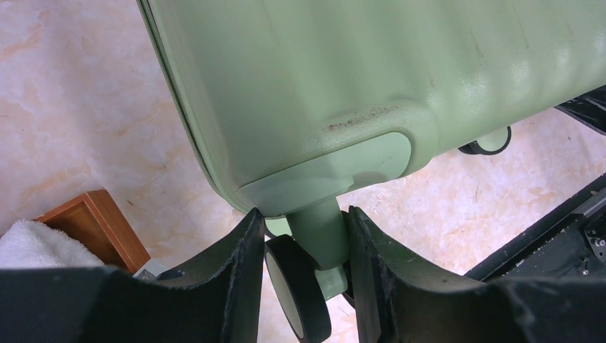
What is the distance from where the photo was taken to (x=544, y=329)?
0.030 m

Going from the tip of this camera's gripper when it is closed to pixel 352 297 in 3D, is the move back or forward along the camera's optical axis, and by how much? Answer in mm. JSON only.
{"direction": "back", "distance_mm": 20}

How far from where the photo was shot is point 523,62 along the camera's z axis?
132mm

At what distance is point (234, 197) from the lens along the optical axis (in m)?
0.124

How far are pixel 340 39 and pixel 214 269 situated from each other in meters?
0.090

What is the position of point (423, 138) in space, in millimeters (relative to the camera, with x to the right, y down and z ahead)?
(47, -13, 124)

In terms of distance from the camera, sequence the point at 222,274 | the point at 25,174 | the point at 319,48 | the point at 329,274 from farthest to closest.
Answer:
the point at 25,174, the point at 329,274, the point at 319,48, the point at 222,274

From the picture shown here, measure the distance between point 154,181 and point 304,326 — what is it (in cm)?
29.4

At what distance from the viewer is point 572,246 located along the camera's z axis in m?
0.494

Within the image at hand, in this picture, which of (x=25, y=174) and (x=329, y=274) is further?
(x=25, y=174)

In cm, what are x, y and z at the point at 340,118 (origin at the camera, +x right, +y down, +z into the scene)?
(1.2, -2.0, 11.4)

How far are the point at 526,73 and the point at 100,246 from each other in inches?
15.88

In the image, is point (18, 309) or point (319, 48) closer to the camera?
point (18, 309)

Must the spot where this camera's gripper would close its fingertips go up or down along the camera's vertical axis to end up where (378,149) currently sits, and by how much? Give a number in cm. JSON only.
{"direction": "up", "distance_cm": 2.8}

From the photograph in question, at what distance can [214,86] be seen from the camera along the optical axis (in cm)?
11.2

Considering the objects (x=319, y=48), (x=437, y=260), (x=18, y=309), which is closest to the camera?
(x=18, y=309)

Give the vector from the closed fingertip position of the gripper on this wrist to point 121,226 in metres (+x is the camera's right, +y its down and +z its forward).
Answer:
(-0.201, 0.039, 0.180)

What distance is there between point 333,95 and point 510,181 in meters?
0.469

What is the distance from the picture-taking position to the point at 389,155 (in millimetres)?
123

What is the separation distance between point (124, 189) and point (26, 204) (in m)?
0.097

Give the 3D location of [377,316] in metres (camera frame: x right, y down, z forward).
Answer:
(0.017, 0.035, 0.074)

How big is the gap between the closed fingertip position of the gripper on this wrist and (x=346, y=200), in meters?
0.266

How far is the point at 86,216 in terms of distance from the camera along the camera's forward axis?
1.103 feet

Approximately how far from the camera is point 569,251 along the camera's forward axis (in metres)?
0.492

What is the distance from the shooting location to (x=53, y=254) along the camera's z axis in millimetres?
274

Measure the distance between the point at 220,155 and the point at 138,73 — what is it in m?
0.302

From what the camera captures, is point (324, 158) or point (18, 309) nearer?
point (18, 309)
